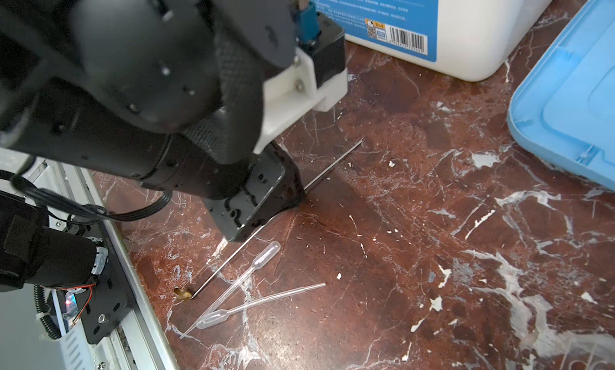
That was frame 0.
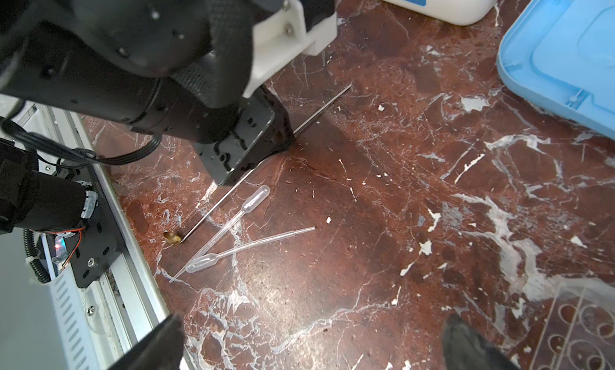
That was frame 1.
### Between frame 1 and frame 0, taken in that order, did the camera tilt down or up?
up

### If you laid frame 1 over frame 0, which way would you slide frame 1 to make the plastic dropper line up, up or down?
down

